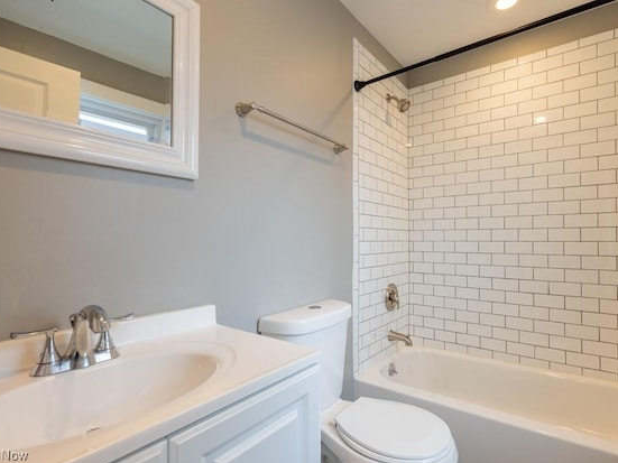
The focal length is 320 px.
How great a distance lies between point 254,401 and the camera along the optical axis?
701 millimetres

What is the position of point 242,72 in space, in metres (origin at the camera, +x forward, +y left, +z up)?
(1.26, 0.26, 0.63)

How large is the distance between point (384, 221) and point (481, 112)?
101cm

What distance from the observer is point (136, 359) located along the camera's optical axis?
842 mm

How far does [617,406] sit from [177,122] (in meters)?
2.51

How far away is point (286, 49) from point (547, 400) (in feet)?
7.88

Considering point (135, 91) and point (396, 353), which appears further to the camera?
point (396, 353)

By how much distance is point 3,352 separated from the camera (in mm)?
739

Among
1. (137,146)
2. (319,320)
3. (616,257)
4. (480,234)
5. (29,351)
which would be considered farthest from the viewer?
(480,234)

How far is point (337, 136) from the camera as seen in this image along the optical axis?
174 cm

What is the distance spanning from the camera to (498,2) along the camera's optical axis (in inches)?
68.3

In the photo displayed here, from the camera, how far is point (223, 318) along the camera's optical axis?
1.17 metres

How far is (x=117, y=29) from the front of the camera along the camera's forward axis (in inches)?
37.5

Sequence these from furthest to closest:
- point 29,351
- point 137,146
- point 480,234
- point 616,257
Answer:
point 480,234, point 616,257, point 137,146, point 29,351

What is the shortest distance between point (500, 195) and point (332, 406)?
5.46 ft

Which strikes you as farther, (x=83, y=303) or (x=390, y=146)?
(x=390, y=146)

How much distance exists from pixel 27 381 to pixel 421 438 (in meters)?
1.18

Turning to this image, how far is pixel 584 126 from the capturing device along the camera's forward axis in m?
1.77

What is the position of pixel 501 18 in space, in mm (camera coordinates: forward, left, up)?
(1886, -1188, 1310)

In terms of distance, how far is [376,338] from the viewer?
2039 millimetres

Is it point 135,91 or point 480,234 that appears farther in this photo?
point 480,234

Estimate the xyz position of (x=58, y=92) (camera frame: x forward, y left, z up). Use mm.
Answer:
(835, 632, 353)

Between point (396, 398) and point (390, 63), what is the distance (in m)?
2.22
